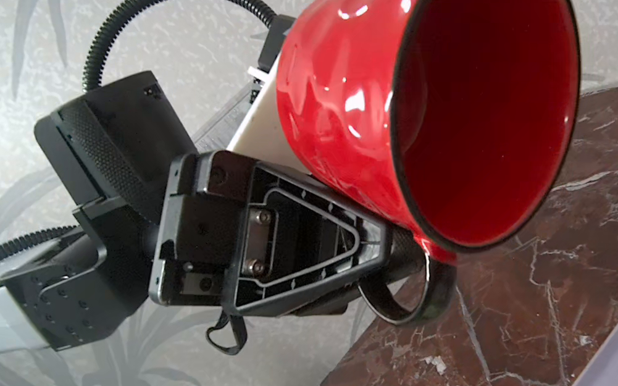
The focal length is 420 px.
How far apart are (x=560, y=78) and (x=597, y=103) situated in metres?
0.574

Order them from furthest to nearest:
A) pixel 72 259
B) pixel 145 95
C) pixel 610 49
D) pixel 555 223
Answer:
pixel 610 49 → pixel 555 223 → pixel 72 259 → pixel 145 95

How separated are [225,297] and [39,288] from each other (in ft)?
0.501

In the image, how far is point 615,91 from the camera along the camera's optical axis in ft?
1.805

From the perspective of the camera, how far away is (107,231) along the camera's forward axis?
0.281 m

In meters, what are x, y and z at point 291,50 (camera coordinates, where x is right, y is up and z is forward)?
(-0.005, 0.047, 0.155)

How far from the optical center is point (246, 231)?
7.75 inches

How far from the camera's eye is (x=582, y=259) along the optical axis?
0.390m

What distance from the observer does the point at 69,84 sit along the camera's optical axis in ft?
2.332

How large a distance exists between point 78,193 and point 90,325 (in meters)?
0.077

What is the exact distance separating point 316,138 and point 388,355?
1.690 feet

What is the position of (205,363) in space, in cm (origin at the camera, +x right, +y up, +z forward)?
(-16.6, -27.3, 76.2)

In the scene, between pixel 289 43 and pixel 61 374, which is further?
pixel 61 374

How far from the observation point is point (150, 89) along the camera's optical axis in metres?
0.267

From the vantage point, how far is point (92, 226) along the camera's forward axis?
27.6 cm

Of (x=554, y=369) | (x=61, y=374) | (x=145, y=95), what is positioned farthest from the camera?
(x=61, y=374)

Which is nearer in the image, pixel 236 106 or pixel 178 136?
pixel 178 136

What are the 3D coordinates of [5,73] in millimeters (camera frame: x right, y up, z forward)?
(-418, 160, 702)

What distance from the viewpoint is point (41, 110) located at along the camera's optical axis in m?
0.710

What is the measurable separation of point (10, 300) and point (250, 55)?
1.700ft

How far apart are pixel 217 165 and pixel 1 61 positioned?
65.5 centimetres

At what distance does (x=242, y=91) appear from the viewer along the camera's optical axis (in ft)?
2.406

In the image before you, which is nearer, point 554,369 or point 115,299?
point 115,299
